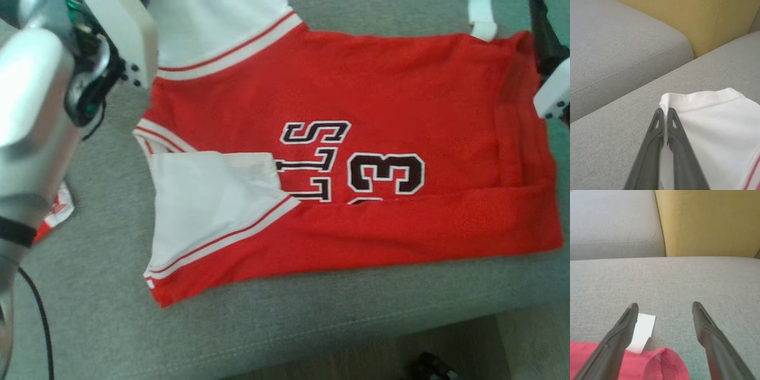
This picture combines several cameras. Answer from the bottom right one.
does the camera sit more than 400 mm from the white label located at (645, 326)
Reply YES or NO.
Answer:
NO
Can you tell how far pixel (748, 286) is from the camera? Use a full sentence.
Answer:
The z-distance from the camera to pixel (748, 286) is 255 mm.
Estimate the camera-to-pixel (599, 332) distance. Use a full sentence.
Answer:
In this image, the depth of pixel (599, 332) is roughly 170 mm.
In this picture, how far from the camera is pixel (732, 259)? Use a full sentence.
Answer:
The range from the camera to pixel (732, 259) is 347 mm.
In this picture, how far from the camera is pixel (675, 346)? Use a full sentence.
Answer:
Pixel (675, 346) sits 163 mm from the camera.
